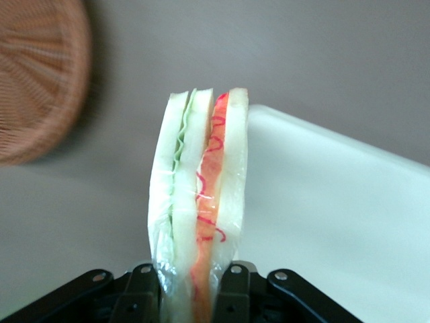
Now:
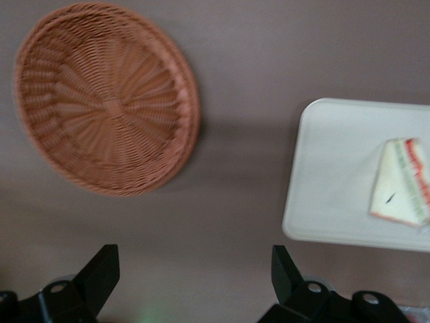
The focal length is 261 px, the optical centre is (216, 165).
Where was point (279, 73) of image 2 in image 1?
[217, 58]
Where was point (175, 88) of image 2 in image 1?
[70, 35]
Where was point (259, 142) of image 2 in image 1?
hidden
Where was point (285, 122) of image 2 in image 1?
hidden
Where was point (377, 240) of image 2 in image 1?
hidden
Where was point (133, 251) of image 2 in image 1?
out of view
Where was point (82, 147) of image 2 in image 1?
out of view
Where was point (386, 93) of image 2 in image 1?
[346, 127]
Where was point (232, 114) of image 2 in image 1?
[146, 96]
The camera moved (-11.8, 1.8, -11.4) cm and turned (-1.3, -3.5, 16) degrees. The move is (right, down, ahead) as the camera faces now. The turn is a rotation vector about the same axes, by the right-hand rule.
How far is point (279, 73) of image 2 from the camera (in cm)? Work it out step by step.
Same point in image 1: (217, 58)
Lens distortion: small
With the camera's turn undone = (217, 58) rotated by (1.3, 3.5, -16) degrees = (202, 53)
Disparity in x = 202 - 279 = -77 px
Pixels from centre = 202 - 216 = -14 px
Depth = (focal length * move right - pixels from centre * move ahead) / disparity = (261 * (-11.8) - (-14) * (-11.4)) / (-77) = (-3079.8 - 159.6) / (-77) = -3239.4 / (-77) = 42.1 cm
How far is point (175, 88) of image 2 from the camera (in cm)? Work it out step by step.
Same point in image 1: (70, 35)
Lens distortion: small
With the camera's turn undone = (70, 35) rotated by (1.3, 3.5, -16) degrees = (59, 75)
Disparity in x = 59 - 175 = -116 px
Pixels from centre = 59 - 216 = -157 px
Depth = (focal length * move right - pixels from centre * move ahead) / disparity = (261 * (-11.8) - (-157) * (-11.4)) / (-116) = (-3079.8 - 1789.8) / (-116) = -4869.6 / (-116) = 42.0 cm
